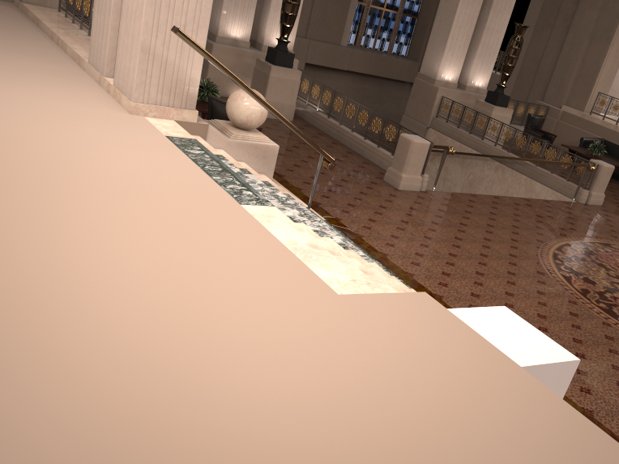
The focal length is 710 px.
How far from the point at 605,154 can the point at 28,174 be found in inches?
638

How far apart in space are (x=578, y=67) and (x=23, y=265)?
19.0m

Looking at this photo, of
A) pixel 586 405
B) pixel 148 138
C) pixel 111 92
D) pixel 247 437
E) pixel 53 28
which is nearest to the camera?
pixel 247 437

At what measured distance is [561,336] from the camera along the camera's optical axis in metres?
7.48

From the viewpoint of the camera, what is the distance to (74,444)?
2.75 metres

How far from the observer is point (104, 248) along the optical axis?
14.8 ft

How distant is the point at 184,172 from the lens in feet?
20.8

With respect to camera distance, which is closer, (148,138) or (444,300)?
(148,138)

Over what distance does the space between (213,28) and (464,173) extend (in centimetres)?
641

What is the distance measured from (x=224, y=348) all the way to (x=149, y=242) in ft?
4.37

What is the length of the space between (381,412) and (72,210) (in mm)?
2664

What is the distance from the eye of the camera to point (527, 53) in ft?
71.2

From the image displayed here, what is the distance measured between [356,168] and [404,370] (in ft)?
27.6

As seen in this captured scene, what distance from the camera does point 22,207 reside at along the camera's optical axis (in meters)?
4.81

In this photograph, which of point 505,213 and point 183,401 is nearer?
point 183,401

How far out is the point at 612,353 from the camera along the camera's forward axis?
737 centimetres

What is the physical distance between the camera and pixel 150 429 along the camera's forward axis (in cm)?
294

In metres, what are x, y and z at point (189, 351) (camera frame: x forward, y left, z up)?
(3.60, 0.60, -0.61)

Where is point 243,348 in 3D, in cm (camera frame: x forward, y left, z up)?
(375, 35, -62)

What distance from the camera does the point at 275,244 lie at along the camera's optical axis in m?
5.29

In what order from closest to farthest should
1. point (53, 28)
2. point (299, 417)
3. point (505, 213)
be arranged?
1. point (299, 417)
2. point (53, 28)
3. point (505, 213)

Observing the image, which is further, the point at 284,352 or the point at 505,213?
the point at 505,213

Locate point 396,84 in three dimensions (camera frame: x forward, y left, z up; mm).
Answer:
(26073, -3114, 5190)
